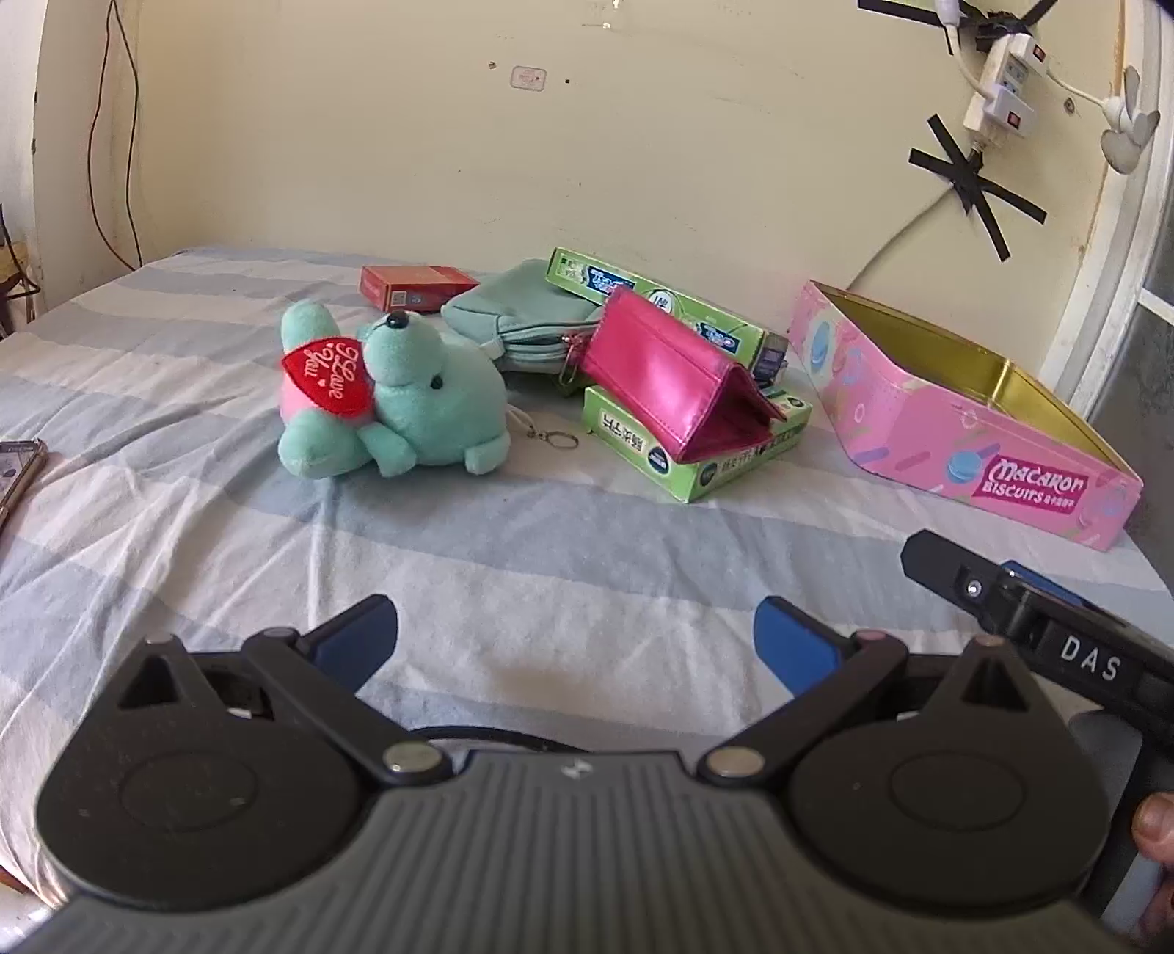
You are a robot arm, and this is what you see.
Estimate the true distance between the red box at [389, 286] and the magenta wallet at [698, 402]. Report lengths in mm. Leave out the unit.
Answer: 261
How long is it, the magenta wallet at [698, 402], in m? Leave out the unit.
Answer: 0.103
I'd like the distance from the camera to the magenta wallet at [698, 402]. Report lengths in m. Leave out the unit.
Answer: 0.237
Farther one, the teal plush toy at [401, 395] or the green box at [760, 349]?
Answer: green box
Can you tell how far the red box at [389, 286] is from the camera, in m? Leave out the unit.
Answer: 0.377
